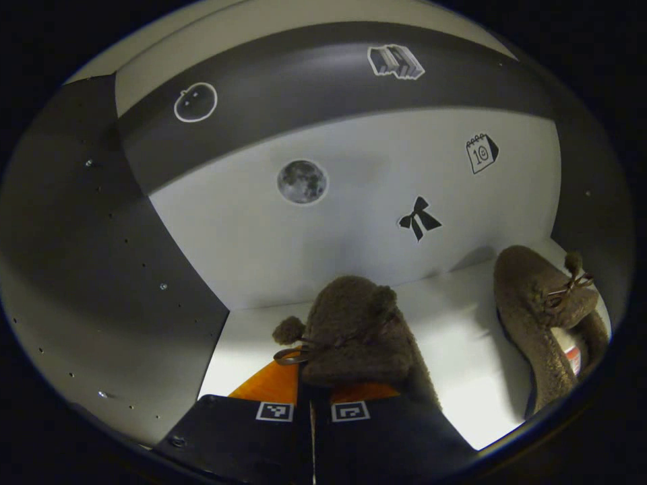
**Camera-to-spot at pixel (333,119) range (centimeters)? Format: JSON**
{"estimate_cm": 14.0}

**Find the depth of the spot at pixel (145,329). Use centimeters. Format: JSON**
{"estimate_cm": 12.6}

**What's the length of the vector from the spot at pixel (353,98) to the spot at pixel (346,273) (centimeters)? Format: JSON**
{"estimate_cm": 19.0}

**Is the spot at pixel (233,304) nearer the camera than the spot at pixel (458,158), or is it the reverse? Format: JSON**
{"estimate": "spot at pixel (458,158)"}

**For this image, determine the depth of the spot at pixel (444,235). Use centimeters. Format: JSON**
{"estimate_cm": 20.2}

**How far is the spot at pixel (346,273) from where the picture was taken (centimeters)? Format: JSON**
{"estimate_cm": 22.7}

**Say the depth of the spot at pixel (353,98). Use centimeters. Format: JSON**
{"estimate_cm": 12.9}

